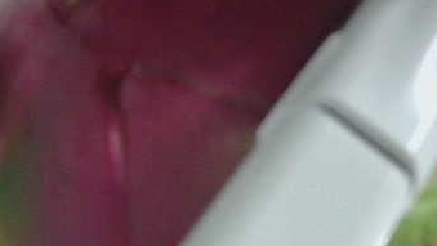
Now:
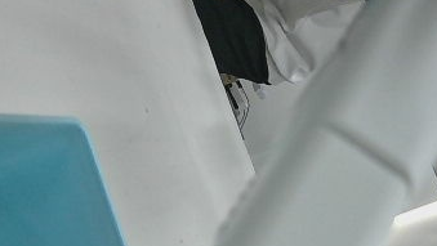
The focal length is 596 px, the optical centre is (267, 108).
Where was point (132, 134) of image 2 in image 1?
hidden
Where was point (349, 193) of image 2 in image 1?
moved
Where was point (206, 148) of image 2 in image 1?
hidden
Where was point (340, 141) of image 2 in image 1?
moved
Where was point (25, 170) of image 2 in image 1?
out of view
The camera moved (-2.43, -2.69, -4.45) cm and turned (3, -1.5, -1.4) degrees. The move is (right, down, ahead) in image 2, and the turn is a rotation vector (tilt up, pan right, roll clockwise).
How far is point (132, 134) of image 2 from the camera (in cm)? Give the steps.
Match in image 1: hidden, so can't triangulate
Estimated depth ≈ 71.0 cm
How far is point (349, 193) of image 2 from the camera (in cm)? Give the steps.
Match in image 1: it moved, so can't triangulate
Estimated depth ≈ 7.2 cm
